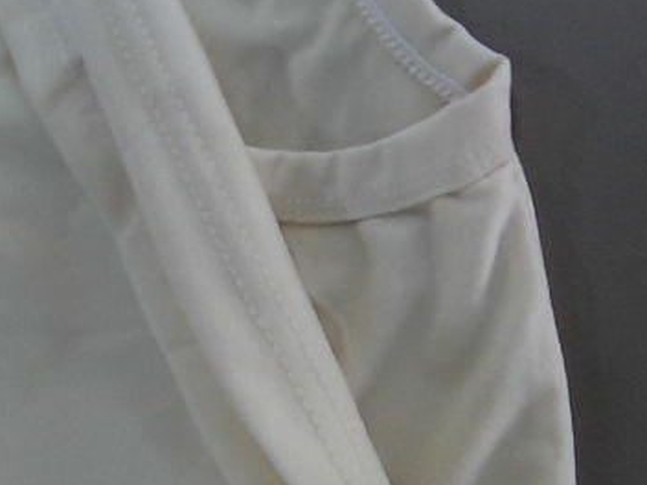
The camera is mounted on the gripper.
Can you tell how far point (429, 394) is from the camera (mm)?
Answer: 203mm.
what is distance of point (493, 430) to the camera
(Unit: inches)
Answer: 7.7in.
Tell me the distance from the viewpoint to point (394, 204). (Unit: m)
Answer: 0.205m.
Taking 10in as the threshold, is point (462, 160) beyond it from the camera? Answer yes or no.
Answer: No.
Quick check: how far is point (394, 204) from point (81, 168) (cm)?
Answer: 8.3cm.
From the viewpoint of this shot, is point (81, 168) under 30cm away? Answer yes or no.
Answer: Yes.
